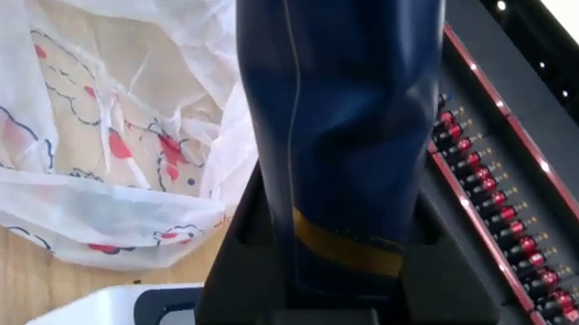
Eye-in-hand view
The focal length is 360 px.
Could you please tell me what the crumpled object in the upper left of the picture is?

A printed plastic bag

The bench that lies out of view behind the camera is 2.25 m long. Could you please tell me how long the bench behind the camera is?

The bench behind the camera is 2.25 m long.

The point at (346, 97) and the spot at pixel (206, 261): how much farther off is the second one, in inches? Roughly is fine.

11 inches more distance.

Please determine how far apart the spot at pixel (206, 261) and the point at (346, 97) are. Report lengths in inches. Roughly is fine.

It's about 12 inches.

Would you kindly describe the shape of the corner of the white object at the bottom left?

Rounded

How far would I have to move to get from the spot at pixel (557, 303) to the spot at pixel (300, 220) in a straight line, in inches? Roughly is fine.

That's roughly 70 inches.

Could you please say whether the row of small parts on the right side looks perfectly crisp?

No, the row of small parts looks somewhat soft and lacks fine detail.

